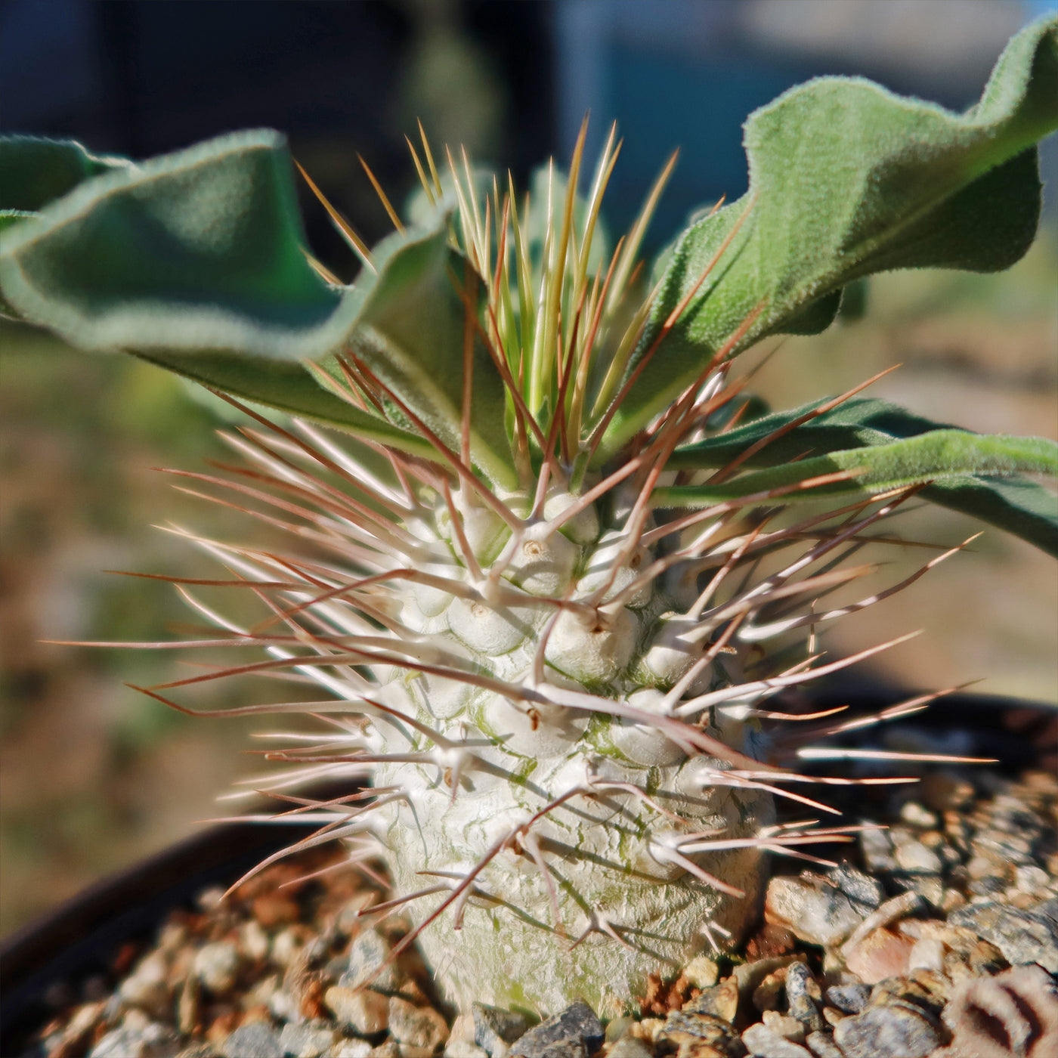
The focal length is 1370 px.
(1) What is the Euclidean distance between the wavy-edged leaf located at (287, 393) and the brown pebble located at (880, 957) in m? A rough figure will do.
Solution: roughly 0.08 metres
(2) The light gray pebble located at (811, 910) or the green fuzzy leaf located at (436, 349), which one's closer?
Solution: the green fuzzy leaf
